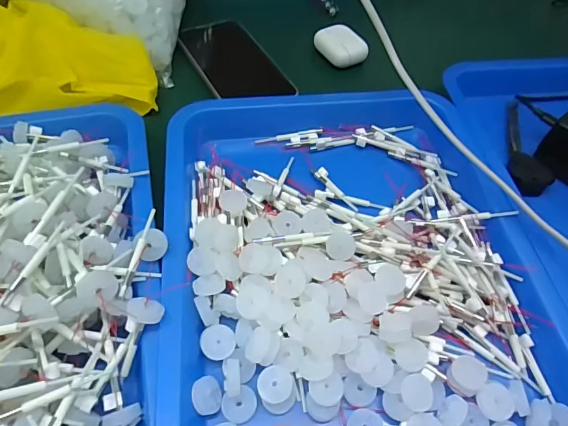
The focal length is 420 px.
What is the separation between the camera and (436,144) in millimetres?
386

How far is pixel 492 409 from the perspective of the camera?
248mm

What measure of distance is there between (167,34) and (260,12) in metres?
0.16

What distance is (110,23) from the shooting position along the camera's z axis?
1.365 feet

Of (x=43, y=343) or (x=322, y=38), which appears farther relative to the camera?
(x=322, y=38)

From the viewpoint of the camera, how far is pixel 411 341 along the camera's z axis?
10.41 inches

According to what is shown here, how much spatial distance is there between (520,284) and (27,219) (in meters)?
0.33

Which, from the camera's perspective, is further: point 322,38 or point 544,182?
point 322,38

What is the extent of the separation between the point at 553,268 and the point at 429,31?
42.8 cm

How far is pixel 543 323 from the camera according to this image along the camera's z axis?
27.0 cm

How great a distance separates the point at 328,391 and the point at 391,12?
525mm

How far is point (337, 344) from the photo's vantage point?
10.01 inches

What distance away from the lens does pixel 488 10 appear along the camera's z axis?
1.860 feet

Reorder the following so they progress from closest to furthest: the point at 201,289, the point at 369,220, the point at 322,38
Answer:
the point at 201,289 < the point at 369,220 < the point at 322,38

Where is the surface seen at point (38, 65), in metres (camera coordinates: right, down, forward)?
(-0.217, -0.131, 0.386)

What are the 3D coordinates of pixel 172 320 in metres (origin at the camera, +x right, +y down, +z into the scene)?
(-0.067, 0.065, 0.261)

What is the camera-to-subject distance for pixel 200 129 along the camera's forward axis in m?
0.37

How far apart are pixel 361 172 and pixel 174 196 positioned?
0.16 m

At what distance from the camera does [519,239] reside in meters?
0.30

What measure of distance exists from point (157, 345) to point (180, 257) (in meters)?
0.06

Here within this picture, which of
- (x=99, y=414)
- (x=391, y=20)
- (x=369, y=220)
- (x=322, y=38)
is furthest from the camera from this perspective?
(x=391, y=20)

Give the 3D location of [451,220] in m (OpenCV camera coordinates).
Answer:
(0.132, 0.006, 0.323)

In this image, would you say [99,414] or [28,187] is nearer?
[99,414]
